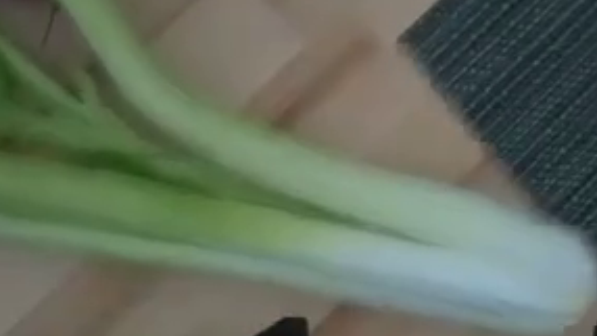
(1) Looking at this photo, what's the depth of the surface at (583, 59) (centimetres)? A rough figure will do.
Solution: 32 centimetres.
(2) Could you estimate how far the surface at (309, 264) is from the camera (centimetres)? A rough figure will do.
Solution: 27 centimetres.
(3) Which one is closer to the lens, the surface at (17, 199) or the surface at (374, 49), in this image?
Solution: The surface at (17, 199).
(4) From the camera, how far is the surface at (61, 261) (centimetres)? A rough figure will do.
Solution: 29 centimetres.
